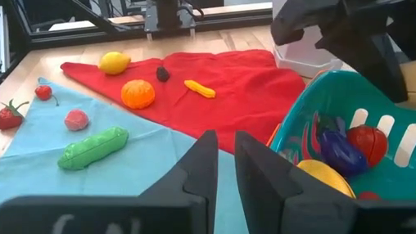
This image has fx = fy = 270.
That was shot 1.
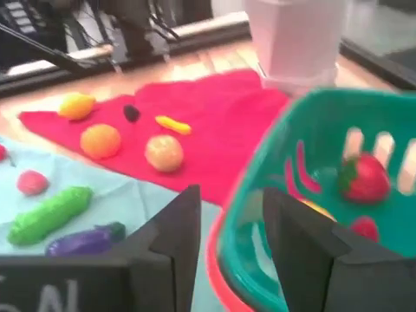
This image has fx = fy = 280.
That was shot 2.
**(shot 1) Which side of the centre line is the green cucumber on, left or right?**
Left.

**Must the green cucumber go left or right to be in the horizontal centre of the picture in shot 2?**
Right.

